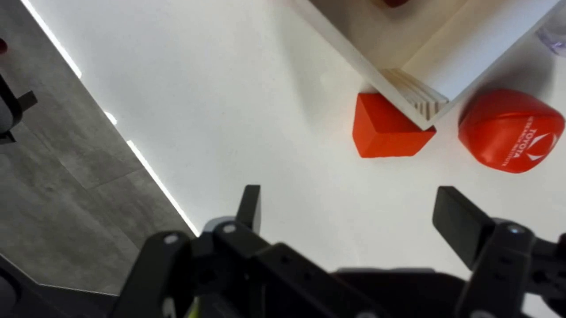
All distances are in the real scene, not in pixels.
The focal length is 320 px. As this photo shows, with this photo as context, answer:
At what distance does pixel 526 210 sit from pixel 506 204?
0.03 m

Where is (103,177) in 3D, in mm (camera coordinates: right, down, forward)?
(-666, 64, 1192)

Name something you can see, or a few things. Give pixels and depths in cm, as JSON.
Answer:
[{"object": "orange-red angular block", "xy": [389, 139], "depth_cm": 19.8}, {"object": "smooth white countertop", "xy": [265, 110], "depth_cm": 21.8}]

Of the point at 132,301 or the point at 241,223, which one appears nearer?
the point at 132,301

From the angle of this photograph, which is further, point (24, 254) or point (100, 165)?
point (24, 254)

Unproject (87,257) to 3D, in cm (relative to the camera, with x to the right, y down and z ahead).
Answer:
(-83.6, 41.3, 137.6)

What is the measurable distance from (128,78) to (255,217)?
12.6 centimetres

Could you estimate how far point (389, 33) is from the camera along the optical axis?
201mm

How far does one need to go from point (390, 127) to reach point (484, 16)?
0.08m

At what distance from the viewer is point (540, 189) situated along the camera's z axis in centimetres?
29.8

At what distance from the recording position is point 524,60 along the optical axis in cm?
22.8

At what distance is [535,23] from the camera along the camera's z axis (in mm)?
148

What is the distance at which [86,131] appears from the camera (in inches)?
43.09

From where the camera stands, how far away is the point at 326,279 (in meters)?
0.08

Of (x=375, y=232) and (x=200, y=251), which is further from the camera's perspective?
(x=375, y=232)

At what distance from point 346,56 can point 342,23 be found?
0.195 feet

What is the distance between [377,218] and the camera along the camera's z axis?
0.29 metres

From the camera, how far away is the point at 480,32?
174 mm
